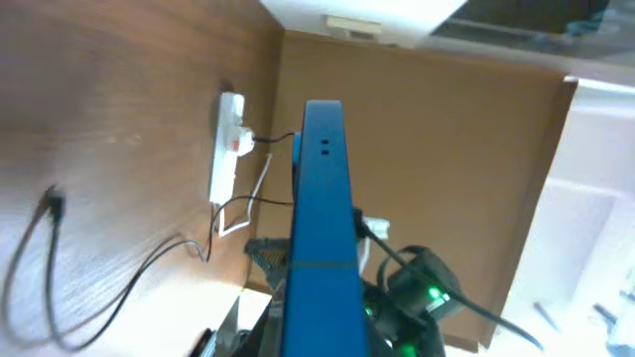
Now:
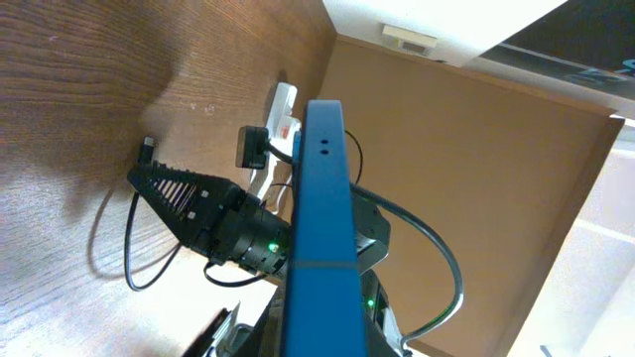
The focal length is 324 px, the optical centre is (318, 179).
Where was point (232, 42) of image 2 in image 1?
[149, 63]
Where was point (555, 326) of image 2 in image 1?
[545, 283]
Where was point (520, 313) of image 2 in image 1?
[505, 283]
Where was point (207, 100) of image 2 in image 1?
[130, 130]
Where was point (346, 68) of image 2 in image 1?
[300, 64]
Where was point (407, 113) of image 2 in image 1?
[367, 102]
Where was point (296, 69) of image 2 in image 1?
[241, 76]
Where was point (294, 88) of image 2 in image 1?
[239, 96]
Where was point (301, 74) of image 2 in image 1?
[248, 80]
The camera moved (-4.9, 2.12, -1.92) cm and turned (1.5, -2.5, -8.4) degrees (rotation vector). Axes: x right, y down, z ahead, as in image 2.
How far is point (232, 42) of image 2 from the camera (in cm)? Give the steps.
Match in image 1: (149, 63)
Lens distortion: small
Without the rotation = (149, 63) rotated by (-1.5, 2.5, 8.4) degrees = (185, 53)
Disparity in x = 185 - 232 = -47 px
Pixels from centre = 185 - 318 = -133 px
Depth = (focal length · move right - pixels from centre · move ahead) / disparity = (324 · (-4.9) - (-133) · (-1.92)) / (-47) = (-1587.6 - 255.36) / (-47) = -1842.96 / (-47) = 39.2 cm
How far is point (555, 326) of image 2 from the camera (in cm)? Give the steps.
Match in image 1: (545, 283)
Lens distortion: small
Without the rotation = (545, 283) rotated by (-1.5, 2.5, 8.4) degrees = (550, 330)
Disparity in x = 550 - 555 = -5 px, too small to triangulate
Depth by eye ≈ 221.3 cm
